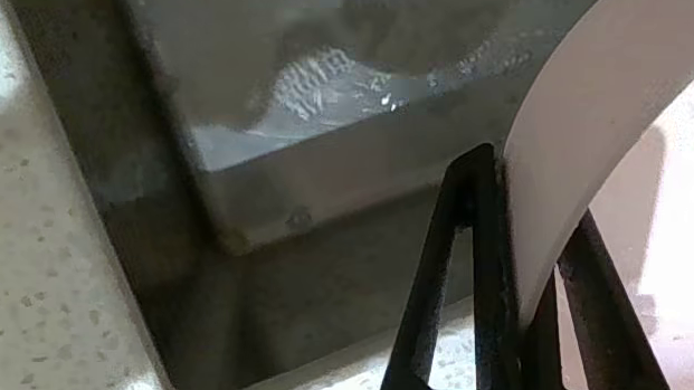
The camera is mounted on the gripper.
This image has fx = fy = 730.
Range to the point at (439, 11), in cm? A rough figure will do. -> Estimated at 45 cm.
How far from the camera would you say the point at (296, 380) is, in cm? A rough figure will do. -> It's roughly 24 cm from the lens.
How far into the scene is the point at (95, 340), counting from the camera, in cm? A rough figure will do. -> It's 24 cm away.
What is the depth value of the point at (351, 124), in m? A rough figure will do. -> 0.45 m or so.
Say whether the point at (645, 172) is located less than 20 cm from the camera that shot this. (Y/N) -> Y.
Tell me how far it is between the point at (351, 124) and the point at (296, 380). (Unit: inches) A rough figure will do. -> Around 9 in.
